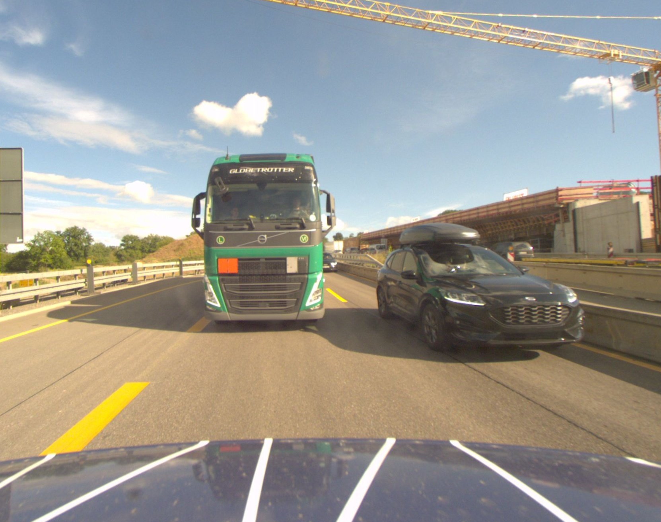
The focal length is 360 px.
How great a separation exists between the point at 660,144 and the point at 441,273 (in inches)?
2560

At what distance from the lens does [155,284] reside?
20.1 metres

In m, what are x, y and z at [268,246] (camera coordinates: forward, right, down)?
(7.14, -1.30, -0.29)

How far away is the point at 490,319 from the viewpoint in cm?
571

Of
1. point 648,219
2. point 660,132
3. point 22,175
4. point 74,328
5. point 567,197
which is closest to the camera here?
point 74,328

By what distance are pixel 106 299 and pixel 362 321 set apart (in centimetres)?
1076

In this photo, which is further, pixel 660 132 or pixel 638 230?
pixel 660 132

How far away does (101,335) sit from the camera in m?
7.19

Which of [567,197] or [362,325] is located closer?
[362,325]

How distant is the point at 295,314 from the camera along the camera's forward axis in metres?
7.26

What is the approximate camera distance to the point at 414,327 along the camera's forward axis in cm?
661

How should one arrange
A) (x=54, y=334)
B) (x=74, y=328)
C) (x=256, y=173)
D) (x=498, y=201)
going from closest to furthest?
(x=256, y=173) < (x=54, y=334) < (x=74, y=328) < (x=498, y=201)

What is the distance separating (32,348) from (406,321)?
7173 millimetres

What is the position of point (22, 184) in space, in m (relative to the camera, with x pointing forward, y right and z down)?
(9.60, -9.46, -2.35)

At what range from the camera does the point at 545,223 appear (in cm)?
3904

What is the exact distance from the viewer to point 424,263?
851cm

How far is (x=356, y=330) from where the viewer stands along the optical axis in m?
7.89

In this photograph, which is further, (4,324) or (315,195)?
(4,324)

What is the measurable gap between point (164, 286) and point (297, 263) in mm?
13982

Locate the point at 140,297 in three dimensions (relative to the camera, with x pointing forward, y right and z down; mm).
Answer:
(13877, -7908, 1534)

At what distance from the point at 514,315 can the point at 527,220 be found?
39.1m

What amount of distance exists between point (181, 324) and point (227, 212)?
2987 millimetres

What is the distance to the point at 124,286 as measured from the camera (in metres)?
18.4
